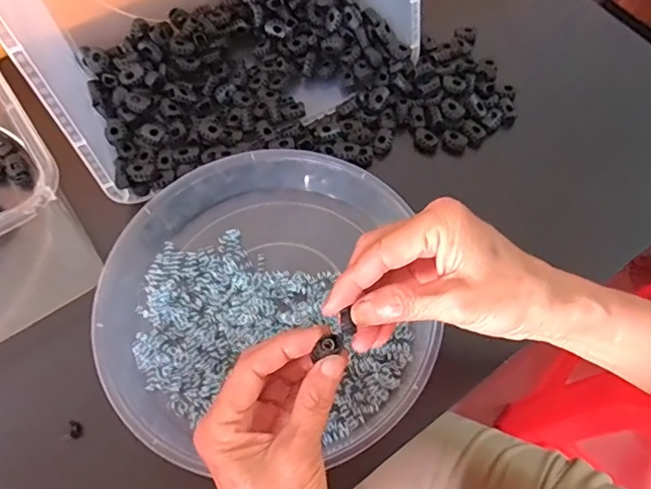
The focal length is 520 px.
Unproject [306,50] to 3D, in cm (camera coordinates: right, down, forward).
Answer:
(-1.7, -18.3, 49.3)

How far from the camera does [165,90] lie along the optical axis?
46.3 centimetres

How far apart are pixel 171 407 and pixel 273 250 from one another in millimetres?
136

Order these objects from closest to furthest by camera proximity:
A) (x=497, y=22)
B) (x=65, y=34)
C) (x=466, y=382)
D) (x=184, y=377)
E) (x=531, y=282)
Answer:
(x=531, y=282) → (x=184, y=377) → (x=466, y=382) → (x=65, y=34) → (x=497, y=22)

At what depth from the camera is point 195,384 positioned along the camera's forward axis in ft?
1.223

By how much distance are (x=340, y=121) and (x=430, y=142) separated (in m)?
0.084

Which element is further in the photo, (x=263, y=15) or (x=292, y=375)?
(x=263, y=15)

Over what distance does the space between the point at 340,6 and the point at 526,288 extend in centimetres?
34.8

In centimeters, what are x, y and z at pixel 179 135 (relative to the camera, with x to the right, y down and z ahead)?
(-12.5, -9.4, 45.9)

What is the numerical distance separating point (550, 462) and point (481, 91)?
1.179 ft

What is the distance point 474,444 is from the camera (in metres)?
0.507

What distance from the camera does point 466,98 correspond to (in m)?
0.470

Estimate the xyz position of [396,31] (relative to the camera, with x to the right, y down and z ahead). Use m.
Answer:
(0.065, -0.195, 0.474)

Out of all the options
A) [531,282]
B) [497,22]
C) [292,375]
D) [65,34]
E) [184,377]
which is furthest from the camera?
[497,22]

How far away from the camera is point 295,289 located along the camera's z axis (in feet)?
1.303

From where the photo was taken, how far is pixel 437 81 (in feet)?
1.530

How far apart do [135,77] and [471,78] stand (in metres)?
0.299

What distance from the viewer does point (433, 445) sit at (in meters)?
0.497

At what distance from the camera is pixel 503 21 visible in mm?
645

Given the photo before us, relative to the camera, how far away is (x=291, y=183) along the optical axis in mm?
436

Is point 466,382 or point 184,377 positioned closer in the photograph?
point 184,377

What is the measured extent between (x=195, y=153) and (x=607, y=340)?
1.105 feet

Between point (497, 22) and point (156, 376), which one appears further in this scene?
point (497, 22)
